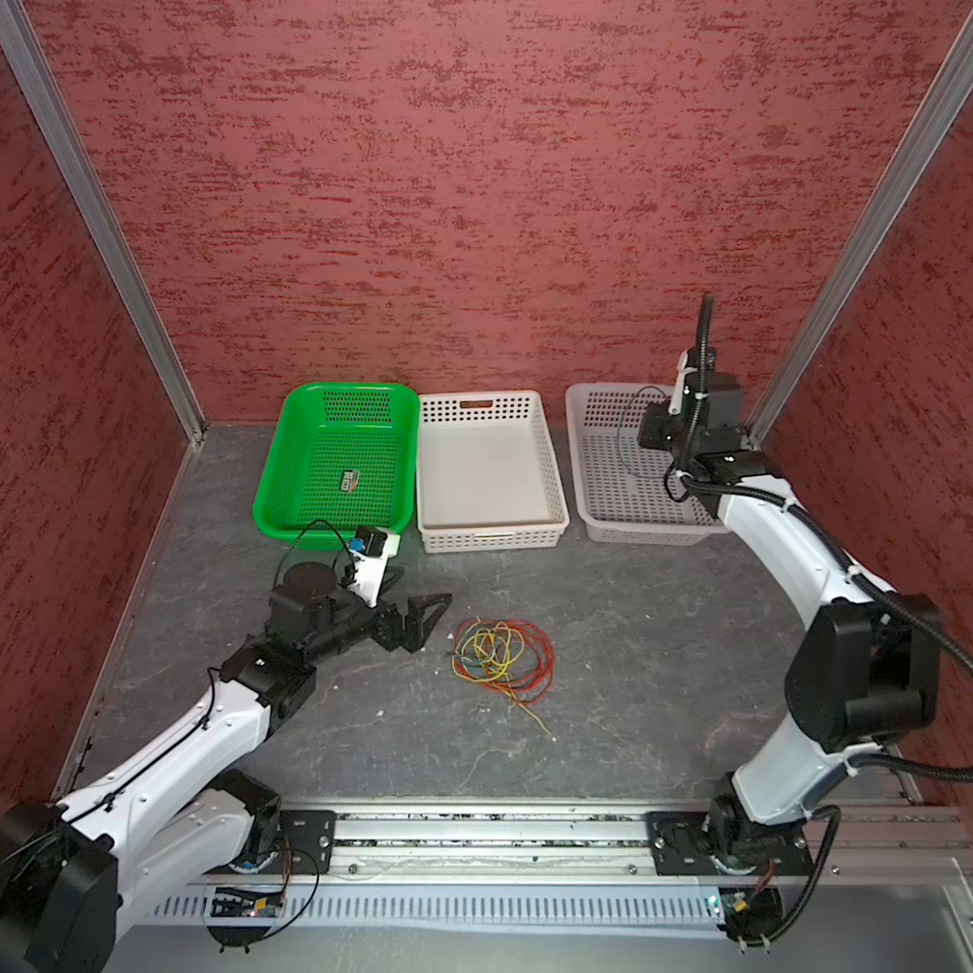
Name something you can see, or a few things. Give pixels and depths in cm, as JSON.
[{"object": "white slotted cable duct", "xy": [693, 903], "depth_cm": 71.8}, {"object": "aluminium base rail", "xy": [375, 845], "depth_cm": 76.3}]
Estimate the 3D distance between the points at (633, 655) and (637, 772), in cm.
17.4
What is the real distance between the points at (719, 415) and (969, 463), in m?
0.387
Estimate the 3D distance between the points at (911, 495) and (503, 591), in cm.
62.9
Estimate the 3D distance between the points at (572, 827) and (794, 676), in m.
0.401
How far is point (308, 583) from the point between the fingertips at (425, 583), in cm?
20.8
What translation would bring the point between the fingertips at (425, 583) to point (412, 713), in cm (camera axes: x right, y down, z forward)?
-2.2, 20.3, 6.8
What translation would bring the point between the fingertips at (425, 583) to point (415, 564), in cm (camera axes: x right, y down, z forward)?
-2.7, 0.7, 23.2
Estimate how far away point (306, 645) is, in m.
0.623
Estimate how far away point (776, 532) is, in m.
0.569
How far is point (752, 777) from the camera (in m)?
0.644
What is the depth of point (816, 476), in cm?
109.2
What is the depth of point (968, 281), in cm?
77.9
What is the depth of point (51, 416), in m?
0.825
